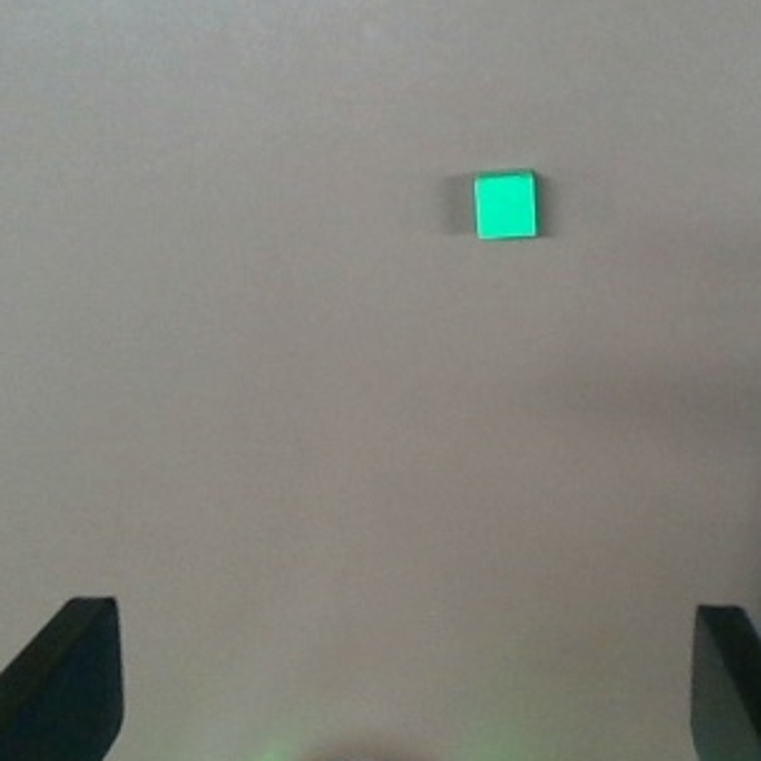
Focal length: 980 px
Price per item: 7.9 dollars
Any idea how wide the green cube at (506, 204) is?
1.6 inches
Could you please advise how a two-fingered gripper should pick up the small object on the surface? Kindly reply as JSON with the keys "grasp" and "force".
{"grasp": "close the fingers on two opposite sides", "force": "gentle but firm"}
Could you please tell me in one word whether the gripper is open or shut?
Open
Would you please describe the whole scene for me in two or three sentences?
A small bright green block sits on a plain, greyish surface, towards the upper right of the view. Two dark gripper fingers reach in from the lower left and lower right corners. The rest of the surface is clear, with only soft shadows and a faint green glow near the bottom edge.
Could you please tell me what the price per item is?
The price per item is 7.9 dollars.
